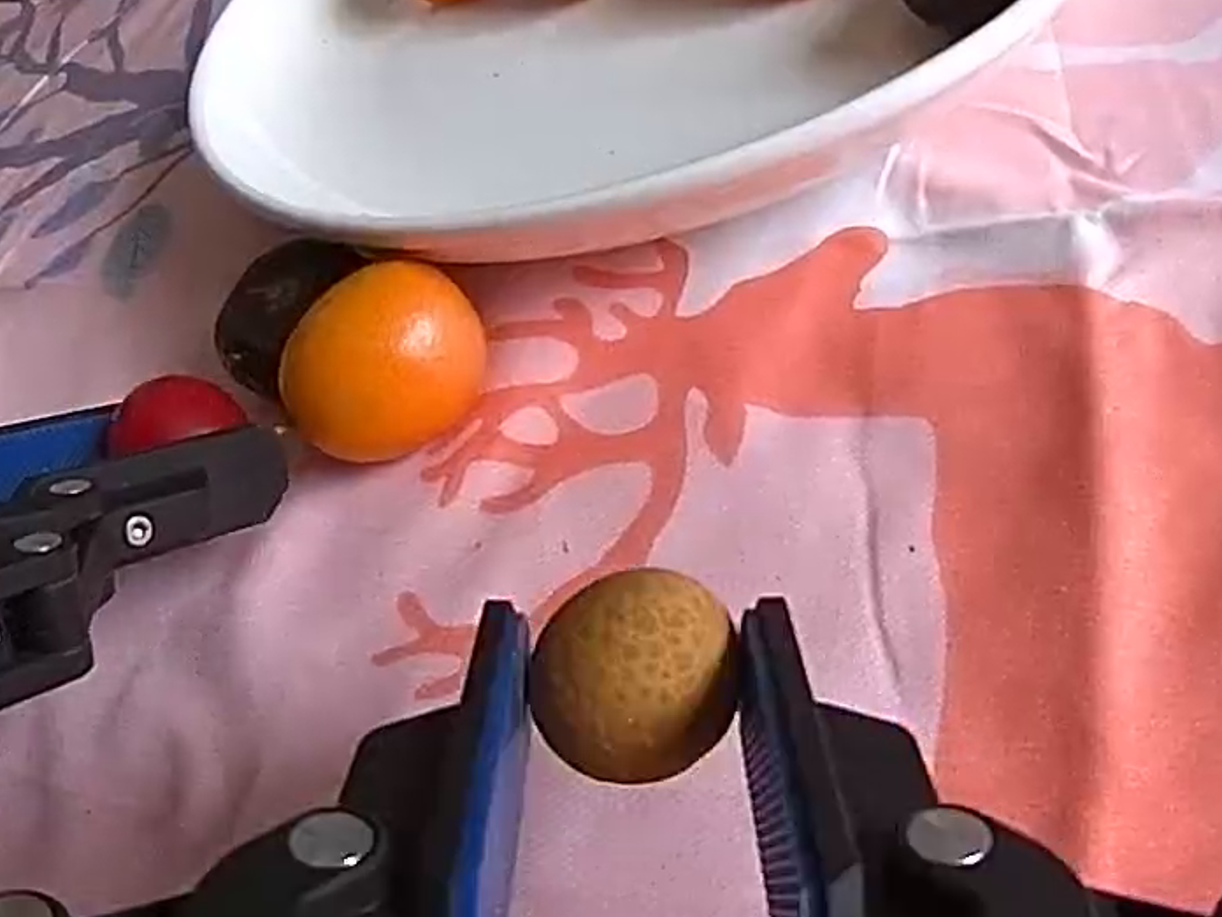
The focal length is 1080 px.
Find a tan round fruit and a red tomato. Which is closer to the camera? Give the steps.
Tan round fruit: pixel (632, 670), depth ≈ 11.0 cm
Red tomato: pixel (174, 408), depth ≈ 19.9 cm
Depths: 11.0 < 19.9
Closer to the camera: tan round fruit
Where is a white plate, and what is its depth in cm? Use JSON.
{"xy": [525, 122], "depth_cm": 26.3}
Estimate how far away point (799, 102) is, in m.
0.235
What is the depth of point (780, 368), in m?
0.197
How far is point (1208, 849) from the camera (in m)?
0.119
